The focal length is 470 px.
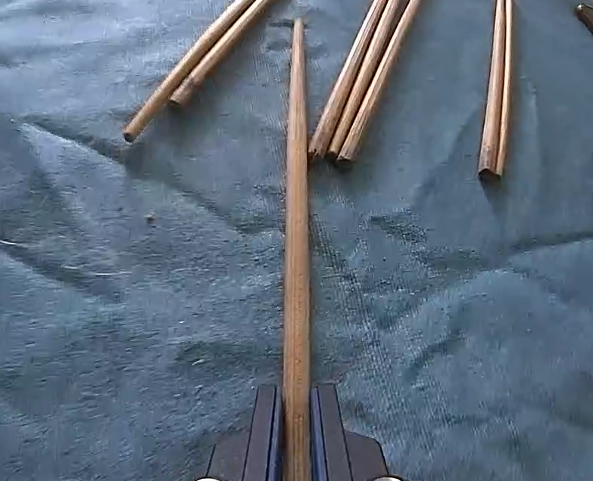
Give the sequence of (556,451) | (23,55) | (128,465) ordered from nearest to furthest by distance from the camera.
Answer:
(128,465) → (556,451) → (23,55)

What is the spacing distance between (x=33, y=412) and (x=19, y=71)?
5.75 inches

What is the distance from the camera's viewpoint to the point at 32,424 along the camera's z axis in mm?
107

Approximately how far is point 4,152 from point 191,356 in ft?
0.348

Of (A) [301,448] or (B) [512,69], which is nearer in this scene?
(A) [301,448]

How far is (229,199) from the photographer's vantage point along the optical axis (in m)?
0.159

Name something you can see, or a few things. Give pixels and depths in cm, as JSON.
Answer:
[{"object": "blue cloth", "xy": [75, 302], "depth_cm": 12.9}]

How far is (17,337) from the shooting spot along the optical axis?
0.389ft

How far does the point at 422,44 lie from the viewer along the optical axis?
0.784ft

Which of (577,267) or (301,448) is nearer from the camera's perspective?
(301,448)

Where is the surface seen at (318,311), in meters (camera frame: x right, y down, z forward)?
(0.007, 0.022, 0.145)

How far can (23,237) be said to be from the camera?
0.135 meters

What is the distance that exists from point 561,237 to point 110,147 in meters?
0.193

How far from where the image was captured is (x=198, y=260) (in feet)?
0.475

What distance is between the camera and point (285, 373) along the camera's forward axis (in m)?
0.129

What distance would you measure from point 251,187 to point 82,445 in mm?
102

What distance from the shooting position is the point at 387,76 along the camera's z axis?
0.210 metres

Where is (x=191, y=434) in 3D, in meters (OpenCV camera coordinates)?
(-0.029, 0.053, 0.117)
